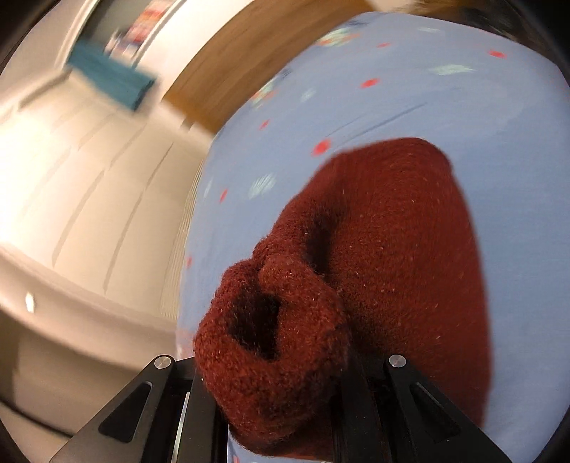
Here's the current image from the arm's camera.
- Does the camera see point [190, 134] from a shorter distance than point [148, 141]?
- No
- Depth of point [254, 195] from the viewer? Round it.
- Roughly 0.5 meters
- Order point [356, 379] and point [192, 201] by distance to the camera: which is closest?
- Point [356, 379]
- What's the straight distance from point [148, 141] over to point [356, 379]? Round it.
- Roughly 1.9 meters
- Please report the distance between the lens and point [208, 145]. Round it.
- Roughly 1.7 meters
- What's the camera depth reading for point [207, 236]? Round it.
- Roughly 0.7 meters
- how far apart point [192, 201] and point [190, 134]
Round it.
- Roughly 0.7 meters
